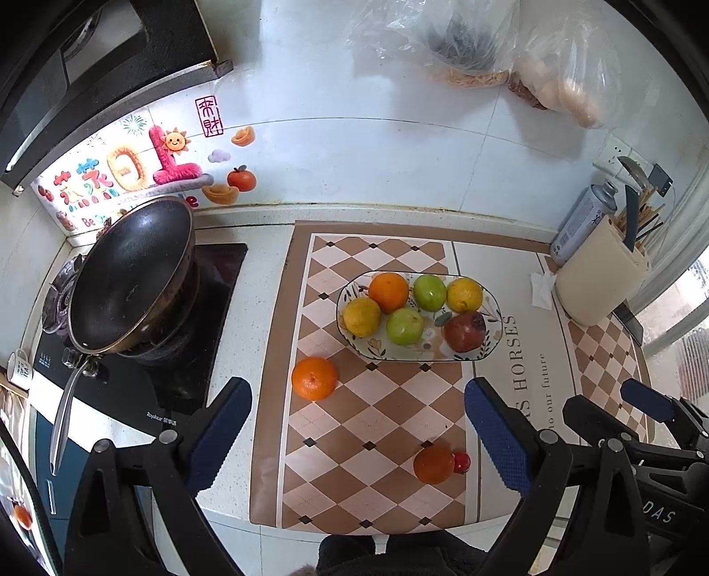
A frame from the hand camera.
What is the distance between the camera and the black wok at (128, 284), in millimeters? Close to 394 mm.
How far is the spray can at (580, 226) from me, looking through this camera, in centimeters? Somewhere near 42.0 cm.
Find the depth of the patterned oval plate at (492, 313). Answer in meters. Looks like 0.430 m.
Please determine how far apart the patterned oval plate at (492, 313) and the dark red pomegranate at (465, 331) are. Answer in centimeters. They're about 10.8 cm apart.
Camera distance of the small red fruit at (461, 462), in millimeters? Close to 307 mm.
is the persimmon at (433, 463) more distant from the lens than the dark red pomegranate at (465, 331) nope
